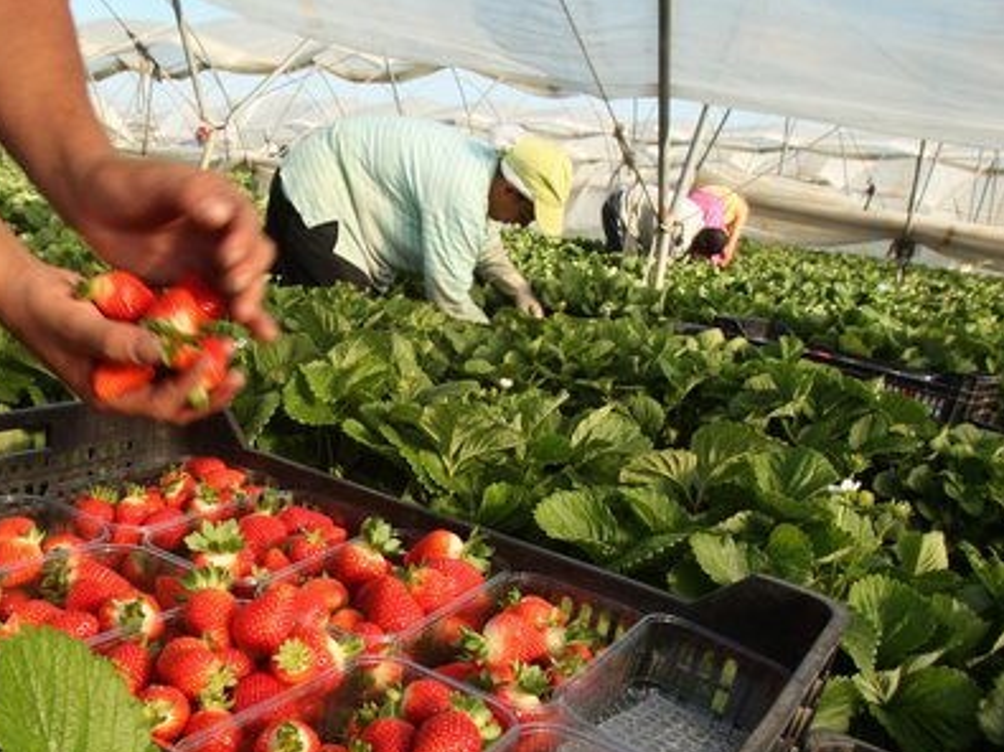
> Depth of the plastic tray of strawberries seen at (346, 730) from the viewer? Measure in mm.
677 mm
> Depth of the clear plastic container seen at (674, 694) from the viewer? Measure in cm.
71.8 cm
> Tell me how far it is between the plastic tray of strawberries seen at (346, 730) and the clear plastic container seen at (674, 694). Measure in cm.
18.4 cm
